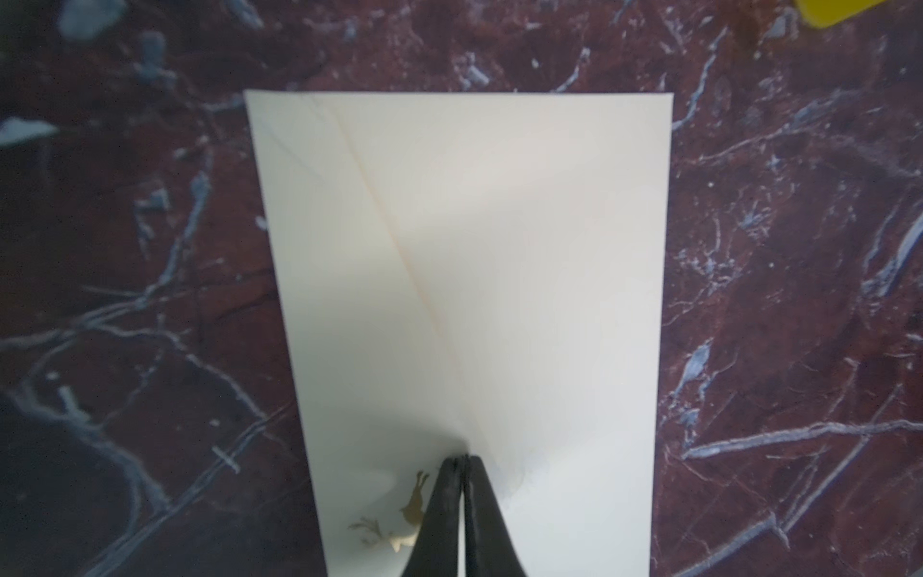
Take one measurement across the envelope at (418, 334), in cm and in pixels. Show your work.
True span ≈ 11.1 cm
Opposite edges: (286, 334), (659, 336)
Span in the image = √((659 - 286)² + (336 - 334)²) = 373 px
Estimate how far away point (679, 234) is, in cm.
10.1
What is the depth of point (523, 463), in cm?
10.2
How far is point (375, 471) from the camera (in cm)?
9.3
